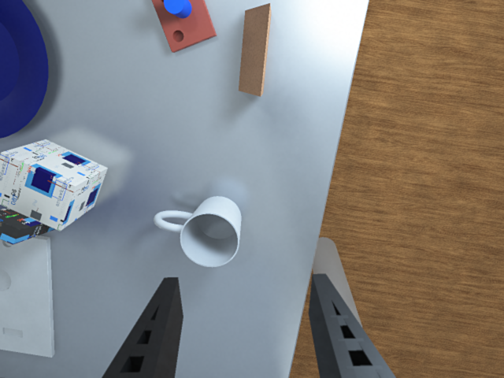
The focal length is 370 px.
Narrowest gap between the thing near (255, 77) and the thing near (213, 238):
0.139 m
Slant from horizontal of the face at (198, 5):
0°
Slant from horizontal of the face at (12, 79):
1°
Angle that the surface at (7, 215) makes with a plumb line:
15°
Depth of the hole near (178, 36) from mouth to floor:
0.008 m
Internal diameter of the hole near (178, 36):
0.013 m
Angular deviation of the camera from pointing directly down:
18°
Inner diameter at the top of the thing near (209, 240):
0.067 m
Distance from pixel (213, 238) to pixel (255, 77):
0.225 m
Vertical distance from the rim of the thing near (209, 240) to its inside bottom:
0.068 m
